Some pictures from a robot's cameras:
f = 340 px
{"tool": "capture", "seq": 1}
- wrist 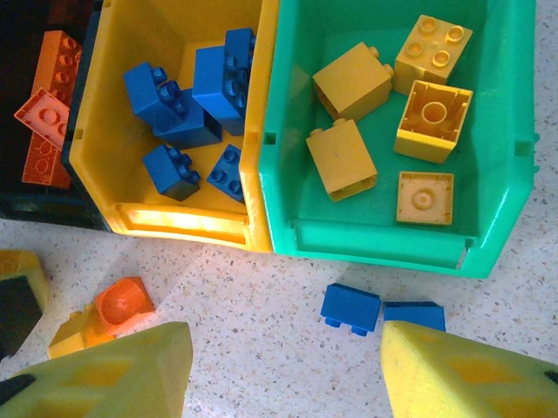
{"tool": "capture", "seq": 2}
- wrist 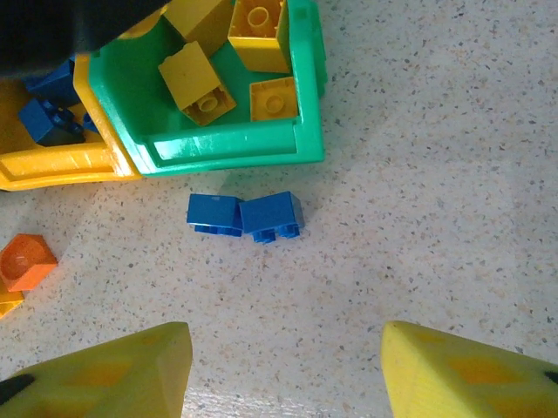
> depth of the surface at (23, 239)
~26.4 cm
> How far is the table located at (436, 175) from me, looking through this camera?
~20.8 cm
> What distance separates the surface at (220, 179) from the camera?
~24.3 cm
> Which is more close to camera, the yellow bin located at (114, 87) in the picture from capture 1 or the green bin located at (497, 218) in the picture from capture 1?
the green bin
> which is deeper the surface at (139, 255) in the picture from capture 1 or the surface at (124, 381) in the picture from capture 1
the surface at (139, 255) in the picture from capture 1
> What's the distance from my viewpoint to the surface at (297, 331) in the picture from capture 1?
~23.3 cm
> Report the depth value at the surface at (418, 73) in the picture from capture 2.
~21.8 cm
